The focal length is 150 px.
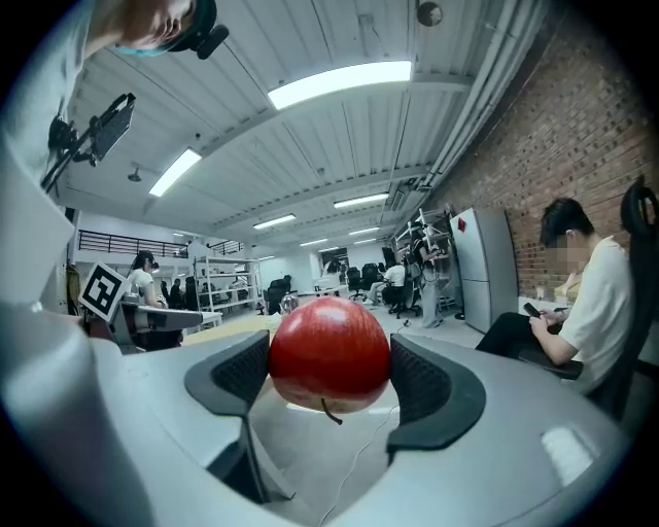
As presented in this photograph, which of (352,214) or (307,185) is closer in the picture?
(307,185)

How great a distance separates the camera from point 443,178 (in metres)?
2.466

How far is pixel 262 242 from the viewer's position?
504.8cm

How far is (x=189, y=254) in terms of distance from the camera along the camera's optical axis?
6264mm

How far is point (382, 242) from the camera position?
5.342 metres

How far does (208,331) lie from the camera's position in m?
0.985

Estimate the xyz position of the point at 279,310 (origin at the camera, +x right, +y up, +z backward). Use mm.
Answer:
(-985, -1048, -2844)

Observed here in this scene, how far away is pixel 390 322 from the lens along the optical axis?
8.339 feet

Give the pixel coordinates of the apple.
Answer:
[331,354]

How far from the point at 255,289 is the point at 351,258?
3444 millimetres

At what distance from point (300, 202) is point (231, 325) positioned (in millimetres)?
2693

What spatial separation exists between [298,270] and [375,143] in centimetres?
442.7

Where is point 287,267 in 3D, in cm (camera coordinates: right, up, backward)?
(-152.9, -37.8, -546.1)

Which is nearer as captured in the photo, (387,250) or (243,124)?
(243,124)

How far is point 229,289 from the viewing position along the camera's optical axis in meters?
3.632

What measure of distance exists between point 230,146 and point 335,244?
4.180m

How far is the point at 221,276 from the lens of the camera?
345.3cm
